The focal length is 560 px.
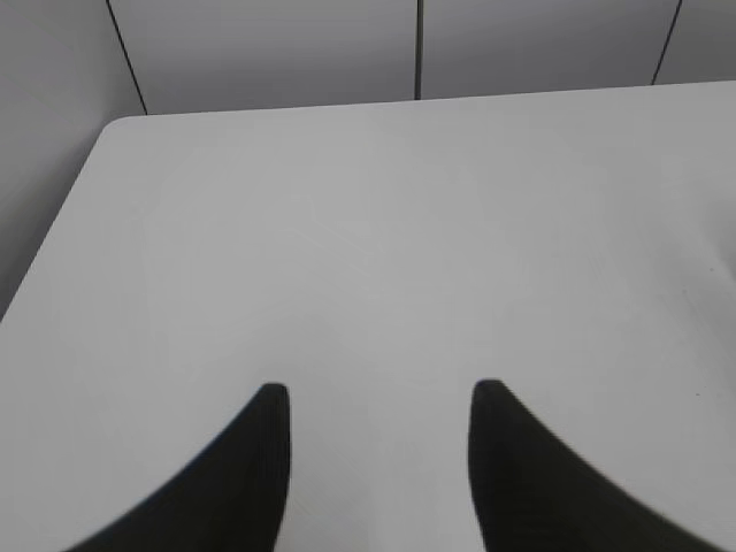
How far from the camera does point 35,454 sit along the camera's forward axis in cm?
37.7

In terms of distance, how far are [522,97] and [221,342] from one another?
463 millimetres

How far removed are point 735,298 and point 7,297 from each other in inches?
24.75

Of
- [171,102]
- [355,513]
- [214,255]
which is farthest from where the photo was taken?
[171,102]

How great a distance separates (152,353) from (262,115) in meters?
0.347

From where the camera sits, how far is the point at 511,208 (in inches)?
21.12

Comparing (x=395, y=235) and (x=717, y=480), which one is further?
(x=395, y=235)

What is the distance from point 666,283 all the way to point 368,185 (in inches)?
11.07

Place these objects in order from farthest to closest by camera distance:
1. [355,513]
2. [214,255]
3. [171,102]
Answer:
1. [171,102]
2. [214,255]
3. [355,513]

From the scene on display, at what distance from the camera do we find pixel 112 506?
0.350 meters

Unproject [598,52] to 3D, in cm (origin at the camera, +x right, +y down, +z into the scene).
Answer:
(30.1, -26.7, 74.5)

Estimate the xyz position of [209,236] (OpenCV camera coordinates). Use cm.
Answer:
(-14.7, -1.9, 52.7)

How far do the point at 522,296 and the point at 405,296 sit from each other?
0.095 m

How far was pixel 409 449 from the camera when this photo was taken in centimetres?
36.9

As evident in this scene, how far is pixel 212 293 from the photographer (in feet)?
1.554

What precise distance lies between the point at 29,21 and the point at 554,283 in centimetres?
54.1

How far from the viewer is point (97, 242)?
52.6cm

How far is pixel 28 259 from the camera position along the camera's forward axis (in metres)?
0.556

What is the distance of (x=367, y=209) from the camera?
1.786ft

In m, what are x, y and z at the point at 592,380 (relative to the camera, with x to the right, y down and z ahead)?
(0.158, 0.086, 0.401)

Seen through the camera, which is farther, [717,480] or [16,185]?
[16,185]

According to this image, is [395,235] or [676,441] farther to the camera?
[395,235]

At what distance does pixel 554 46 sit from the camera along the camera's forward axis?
73.7 cm
